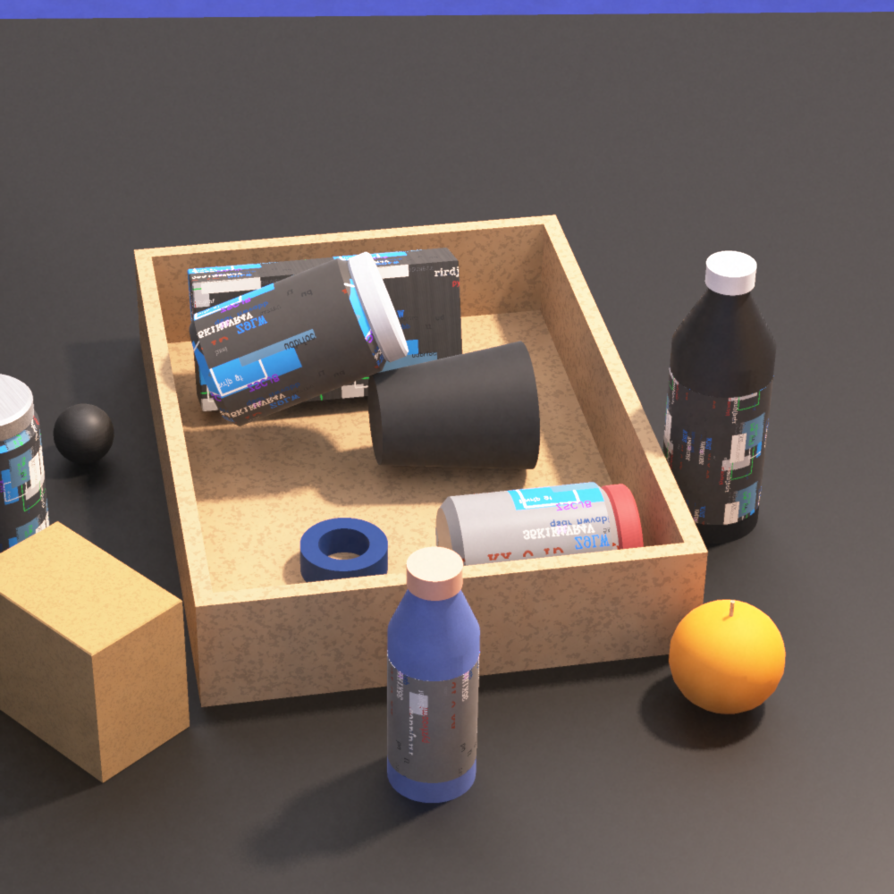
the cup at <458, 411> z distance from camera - 159cm.
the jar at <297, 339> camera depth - 157cm.
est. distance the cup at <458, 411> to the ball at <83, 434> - 25cm.
